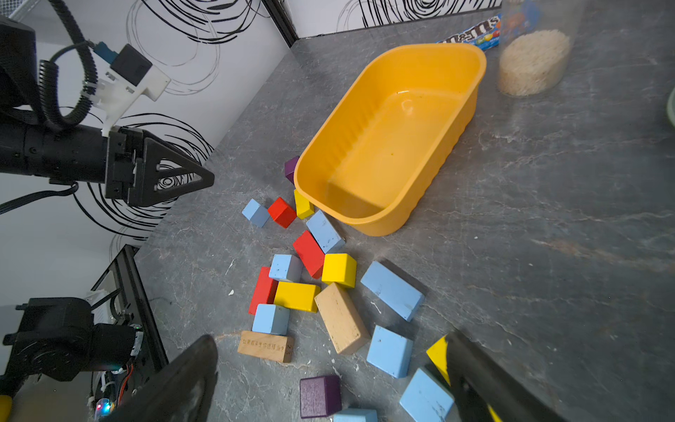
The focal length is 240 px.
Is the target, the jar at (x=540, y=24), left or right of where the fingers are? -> Right.
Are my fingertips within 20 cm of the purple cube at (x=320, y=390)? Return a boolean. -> True
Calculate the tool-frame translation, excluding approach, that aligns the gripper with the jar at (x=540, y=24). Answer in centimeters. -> 19.7 cm to the right; 13.5 cm up.
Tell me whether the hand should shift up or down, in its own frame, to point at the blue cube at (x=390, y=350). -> Down.
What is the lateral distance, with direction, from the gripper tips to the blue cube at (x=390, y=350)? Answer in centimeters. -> 5.1 cm to the right.
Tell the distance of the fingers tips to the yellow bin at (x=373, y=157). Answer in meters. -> Approximately 0.288 m.
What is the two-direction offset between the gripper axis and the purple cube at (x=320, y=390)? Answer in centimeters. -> 1.0 cm to the left; 14.8 cm down.
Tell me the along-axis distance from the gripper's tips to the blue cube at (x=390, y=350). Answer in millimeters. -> Approximately 70 mm.
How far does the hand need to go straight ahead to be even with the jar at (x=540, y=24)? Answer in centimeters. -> Approximately 21.2 cm.
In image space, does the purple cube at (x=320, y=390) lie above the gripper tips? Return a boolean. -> False.
